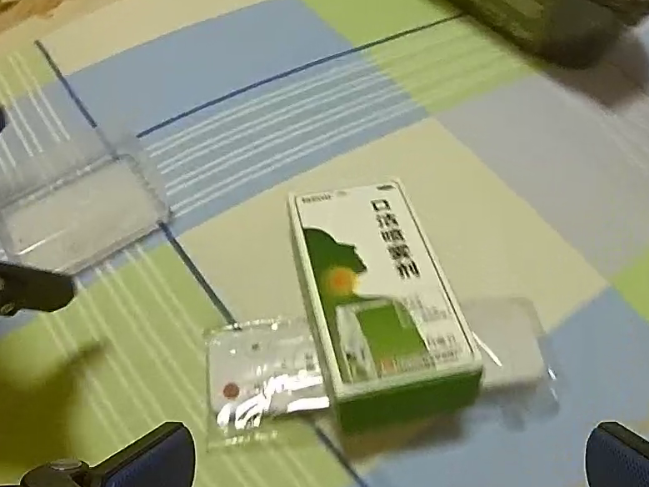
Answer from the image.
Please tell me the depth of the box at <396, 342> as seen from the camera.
Somewhere near 21.1 centimeters.
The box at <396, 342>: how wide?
Looks like 5.2 centimeters.
